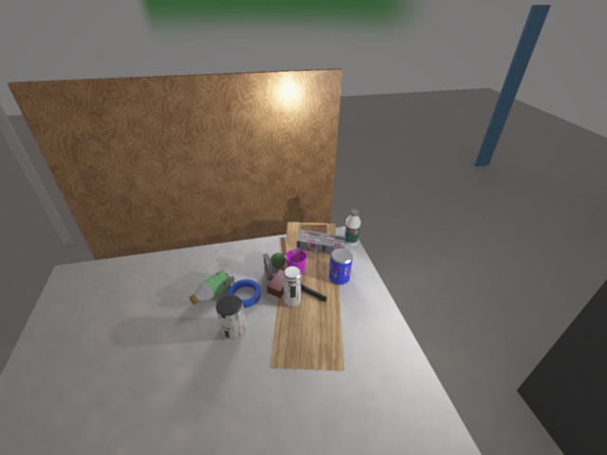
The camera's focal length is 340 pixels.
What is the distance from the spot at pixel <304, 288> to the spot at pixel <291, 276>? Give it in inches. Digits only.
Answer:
5.4
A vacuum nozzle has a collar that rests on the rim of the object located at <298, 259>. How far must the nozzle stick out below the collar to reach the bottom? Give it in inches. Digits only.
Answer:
2.9
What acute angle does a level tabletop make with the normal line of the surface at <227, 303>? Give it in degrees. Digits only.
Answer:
90
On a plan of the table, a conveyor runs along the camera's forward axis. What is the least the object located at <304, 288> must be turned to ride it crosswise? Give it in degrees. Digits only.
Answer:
33
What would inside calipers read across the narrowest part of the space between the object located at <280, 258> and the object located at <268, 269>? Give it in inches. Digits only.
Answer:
0.4
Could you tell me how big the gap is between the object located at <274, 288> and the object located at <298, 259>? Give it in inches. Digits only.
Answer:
0.4
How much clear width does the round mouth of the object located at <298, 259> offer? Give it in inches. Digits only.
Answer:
2.7
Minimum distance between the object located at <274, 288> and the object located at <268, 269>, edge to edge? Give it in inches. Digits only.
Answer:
0.6
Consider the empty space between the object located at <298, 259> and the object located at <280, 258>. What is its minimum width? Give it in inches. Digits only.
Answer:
0.5
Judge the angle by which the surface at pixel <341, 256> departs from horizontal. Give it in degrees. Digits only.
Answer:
1
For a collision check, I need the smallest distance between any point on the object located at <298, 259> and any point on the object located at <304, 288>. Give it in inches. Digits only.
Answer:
1.6
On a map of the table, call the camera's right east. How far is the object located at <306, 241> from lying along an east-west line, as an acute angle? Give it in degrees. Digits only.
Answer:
13
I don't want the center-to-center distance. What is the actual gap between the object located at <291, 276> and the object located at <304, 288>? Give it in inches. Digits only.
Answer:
1.1
